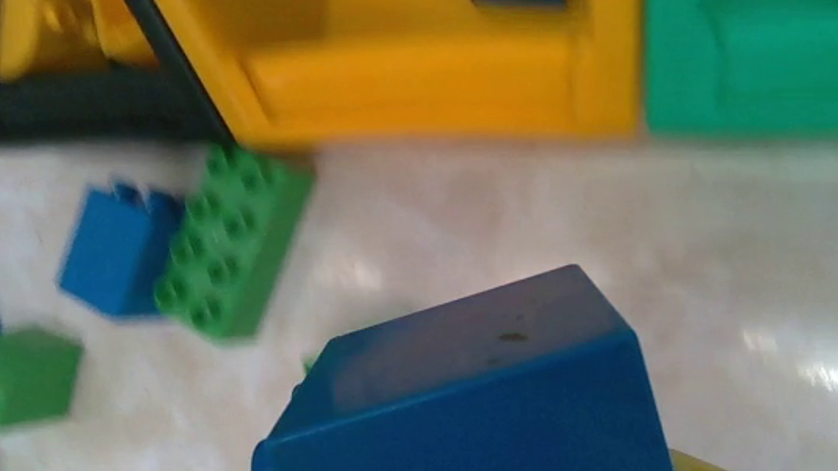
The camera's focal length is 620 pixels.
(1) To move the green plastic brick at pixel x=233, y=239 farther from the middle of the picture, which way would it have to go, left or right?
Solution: left
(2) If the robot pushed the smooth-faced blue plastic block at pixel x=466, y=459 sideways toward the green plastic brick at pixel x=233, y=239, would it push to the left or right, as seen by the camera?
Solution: left
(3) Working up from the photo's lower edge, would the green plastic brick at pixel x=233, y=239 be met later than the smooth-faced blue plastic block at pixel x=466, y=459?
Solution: yes
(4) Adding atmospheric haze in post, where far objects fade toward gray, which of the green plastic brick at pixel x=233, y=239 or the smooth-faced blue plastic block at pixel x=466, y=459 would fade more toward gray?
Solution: the green plastic brick
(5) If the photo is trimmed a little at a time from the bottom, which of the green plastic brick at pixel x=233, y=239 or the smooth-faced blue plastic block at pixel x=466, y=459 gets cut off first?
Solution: the smooth-faced blue plastic block
